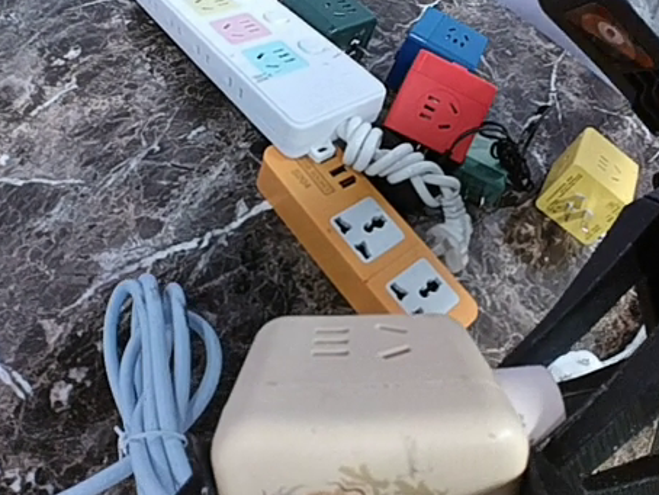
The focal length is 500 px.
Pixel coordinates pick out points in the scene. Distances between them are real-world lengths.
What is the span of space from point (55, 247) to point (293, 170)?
0.496 feet

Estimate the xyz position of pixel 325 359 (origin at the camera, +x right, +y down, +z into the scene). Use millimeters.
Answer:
(-1, 23, 103)

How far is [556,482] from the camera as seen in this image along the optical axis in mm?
76

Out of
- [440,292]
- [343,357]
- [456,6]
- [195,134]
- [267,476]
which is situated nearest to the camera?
[267,476]

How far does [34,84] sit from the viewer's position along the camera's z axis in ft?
1.02

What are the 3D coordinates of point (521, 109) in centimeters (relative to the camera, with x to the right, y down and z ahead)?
(18.3, -13.1, 43.9)

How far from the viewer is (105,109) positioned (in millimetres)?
318

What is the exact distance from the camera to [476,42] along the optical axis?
36.8 cm

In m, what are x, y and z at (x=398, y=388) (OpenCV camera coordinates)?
(0.012, 0.026, 0.089)

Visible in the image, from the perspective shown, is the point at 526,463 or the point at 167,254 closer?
the point at 526,463

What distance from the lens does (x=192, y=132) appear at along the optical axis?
1.077 feet

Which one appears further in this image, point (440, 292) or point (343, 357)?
point (440, 292)

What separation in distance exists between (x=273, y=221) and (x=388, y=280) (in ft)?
0.28

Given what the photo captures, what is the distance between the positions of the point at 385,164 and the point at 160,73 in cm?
19.1

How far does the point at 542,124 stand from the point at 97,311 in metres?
0.41

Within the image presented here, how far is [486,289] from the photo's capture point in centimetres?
32.8

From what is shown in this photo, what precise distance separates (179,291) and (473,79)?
0.742 ft

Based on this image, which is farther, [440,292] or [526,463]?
[440,292]

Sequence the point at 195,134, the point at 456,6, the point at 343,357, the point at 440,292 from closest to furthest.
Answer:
1. the point at 343,357
2. the point at 440,292
3. the point at 195,134
4. the point at 456,6

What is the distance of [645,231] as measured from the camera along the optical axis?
0.387 ft

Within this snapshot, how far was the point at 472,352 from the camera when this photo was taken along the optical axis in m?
0.10

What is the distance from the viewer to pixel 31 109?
302mm
